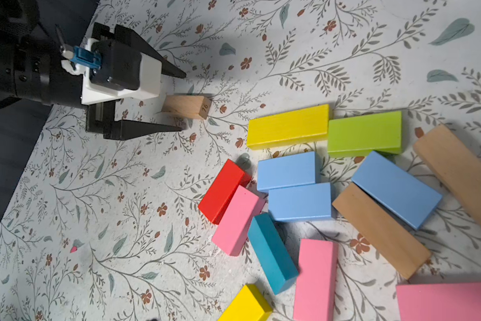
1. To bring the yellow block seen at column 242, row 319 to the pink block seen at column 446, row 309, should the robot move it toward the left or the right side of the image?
Right
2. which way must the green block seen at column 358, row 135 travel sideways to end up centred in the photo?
Left
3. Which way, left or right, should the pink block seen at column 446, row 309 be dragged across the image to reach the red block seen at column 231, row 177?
Left
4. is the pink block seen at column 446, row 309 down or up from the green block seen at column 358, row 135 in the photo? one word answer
Down
